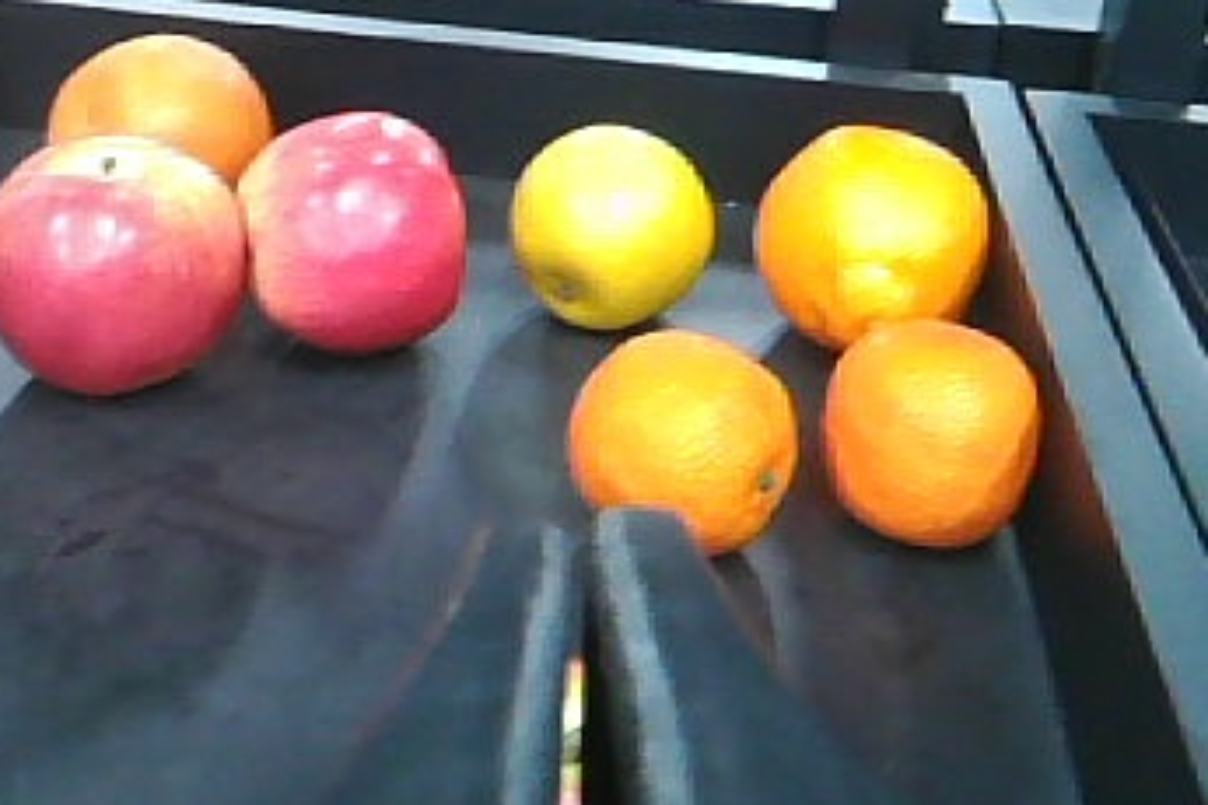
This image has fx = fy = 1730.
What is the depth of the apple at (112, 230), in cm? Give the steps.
Real size ~ 9.5 cm
Opposite edges: (112, 138), (112, 393)
Size in the image = 393 - 138 = 255 px
Distance from the camera = focal length * real size / size in the image = 1730 * 9.5 / 255 = 64.5 cm
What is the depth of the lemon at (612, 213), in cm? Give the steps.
Real size ~ 8.3 cm
Opposite edges: (612, 124), (612, 327)
Size in the image = 327 - 124 = 203 px
Distance from the camera = focal length * real size / size in the image = 1730 * 8.3 / 203 = 70.7 cm
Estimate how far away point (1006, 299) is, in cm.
66.6
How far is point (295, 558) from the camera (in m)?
0.57
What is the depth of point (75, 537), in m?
0.57
